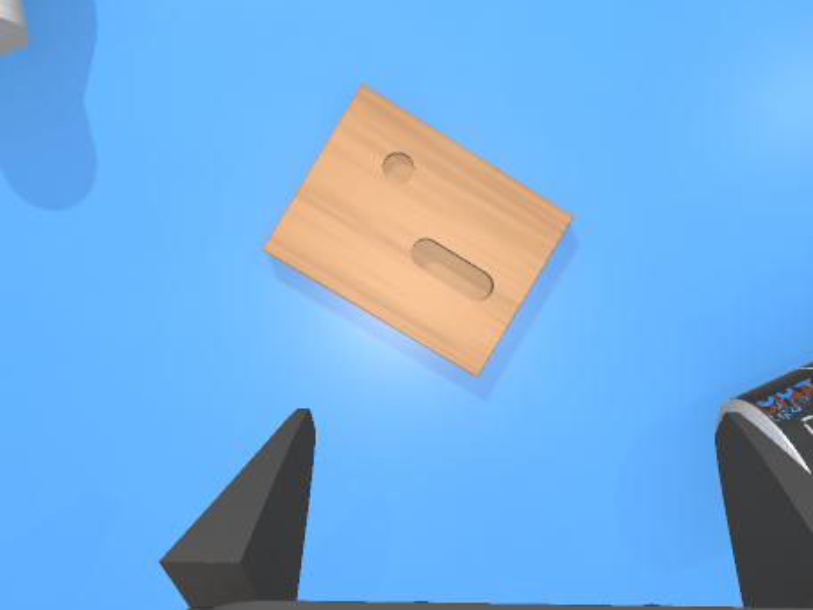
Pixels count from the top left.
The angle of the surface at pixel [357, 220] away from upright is 90 degrees.
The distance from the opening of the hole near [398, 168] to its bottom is 0.3 cm.
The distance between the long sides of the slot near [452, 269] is 1.0 cm.
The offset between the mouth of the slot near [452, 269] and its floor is 0.7 cm.
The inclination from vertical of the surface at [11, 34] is 0 degrees.
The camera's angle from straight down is 1 degree.
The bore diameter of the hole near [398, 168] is 1.1 cm.
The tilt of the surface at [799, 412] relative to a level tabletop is 54 degrees.
